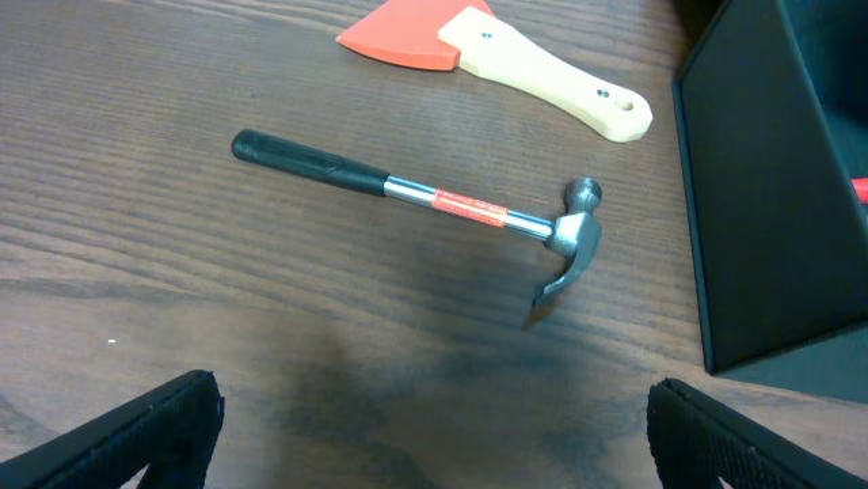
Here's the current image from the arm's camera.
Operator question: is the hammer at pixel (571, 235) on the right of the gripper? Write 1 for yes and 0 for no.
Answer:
1
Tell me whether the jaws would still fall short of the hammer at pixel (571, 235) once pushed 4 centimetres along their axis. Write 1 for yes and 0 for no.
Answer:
1
